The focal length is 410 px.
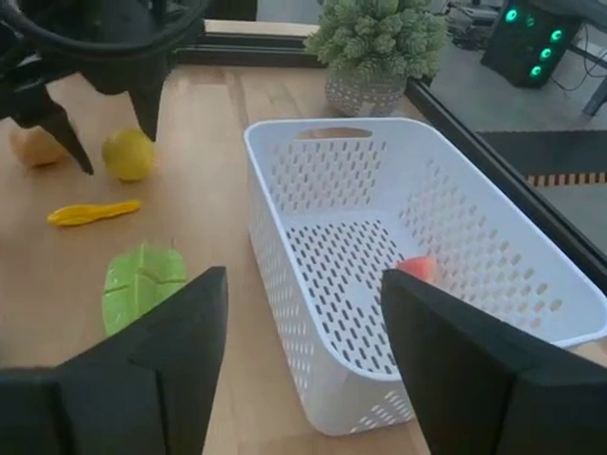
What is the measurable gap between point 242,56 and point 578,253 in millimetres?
448

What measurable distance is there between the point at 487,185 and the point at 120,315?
0.790ft

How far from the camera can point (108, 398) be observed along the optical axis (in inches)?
1.48

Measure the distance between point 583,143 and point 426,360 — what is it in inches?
117.72

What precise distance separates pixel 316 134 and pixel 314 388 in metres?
0.252

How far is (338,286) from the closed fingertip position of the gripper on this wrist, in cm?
19.7

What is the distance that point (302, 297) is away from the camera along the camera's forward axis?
0.613 feet

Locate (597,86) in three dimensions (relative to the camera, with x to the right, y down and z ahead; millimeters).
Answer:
(2056, -992, 3075)

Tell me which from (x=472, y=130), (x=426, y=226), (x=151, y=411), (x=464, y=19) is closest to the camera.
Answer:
(x=151, y=411)

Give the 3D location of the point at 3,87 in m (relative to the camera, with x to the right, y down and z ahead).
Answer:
(-0.182, -0.085, 0.231)

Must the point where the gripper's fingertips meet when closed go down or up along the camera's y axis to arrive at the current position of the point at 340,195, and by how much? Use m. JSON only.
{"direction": "up", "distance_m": 0.045}

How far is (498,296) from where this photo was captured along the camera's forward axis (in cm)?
27.9

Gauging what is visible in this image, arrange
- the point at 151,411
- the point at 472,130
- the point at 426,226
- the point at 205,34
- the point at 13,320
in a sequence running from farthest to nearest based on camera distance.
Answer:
the point at 205,34 > the point at 472,130 > the point at 426,226 > the point at 13,320 > the point at 151,411

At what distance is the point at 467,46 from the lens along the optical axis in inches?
142.27

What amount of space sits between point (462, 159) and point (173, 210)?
22.2cm

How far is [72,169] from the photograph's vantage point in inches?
13.62

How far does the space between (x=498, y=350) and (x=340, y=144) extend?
0.264 m

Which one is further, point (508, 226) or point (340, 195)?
point (340, 195)

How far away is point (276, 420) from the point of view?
227mm

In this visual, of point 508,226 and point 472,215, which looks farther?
point 472,215

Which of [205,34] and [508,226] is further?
[205,34]

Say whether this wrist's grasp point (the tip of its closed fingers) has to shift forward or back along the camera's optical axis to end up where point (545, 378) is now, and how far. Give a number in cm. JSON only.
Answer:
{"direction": "back", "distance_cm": 4.8}

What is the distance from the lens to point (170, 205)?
0.335m

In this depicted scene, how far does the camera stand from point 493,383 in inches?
2.70

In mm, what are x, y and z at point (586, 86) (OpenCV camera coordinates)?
(2043, -1025, 3170)

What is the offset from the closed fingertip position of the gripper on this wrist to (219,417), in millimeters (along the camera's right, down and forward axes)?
(-46, 86, 111)

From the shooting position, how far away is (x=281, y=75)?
0.559 metres
